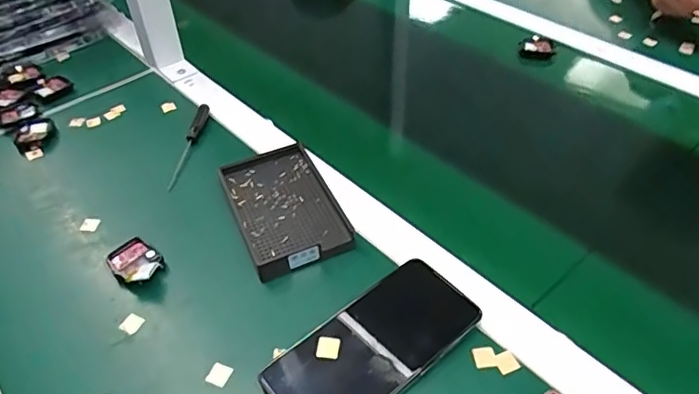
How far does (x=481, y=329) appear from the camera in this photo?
41.7 cm

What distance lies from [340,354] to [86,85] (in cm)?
51.2

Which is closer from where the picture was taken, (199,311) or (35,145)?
(199,311)

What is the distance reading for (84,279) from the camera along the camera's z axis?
18.44 inches

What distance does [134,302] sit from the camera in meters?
0.454

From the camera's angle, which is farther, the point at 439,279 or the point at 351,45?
the point at 351,45

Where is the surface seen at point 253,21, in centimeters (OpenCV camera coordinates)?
(-29.8, -54.6, 166.9)

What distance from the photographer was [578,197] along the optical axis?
0.814 meters

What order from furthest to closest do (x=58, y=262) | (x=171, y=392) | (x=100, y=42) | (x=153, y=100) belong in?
(x=100, y=42)
(x=153, y=100)
(x=58, y=262)
(x=171, y=392)

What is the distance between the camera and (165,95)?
0.670 meters

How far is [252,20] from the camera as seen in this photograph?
5.479ft

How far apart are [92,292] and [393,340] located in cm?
26.1

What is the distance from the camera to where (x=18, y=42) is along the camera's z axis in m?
0.714

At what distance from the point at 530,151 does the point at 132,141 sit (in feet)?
1.806

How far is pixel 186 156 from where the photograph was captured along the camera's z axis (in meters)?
0.576

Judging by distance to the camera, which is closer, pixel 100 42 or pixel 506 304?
pixel 506 304

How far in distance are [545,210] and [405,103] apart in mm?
364

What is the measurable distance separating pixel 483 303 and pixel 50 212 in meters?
0.424

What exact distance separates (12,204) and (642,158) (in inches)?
31.71

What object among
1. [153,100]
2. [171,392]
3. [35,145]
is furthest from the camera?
[153,100]

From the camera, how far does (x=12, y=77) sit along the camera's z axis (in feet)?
2.260

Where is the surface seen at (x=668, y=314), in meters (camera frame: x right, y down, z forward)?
(0.261, 0.096, 0.439)

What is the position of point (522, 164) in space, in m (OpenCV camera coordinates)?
(0.263, -0.049, 0.816)
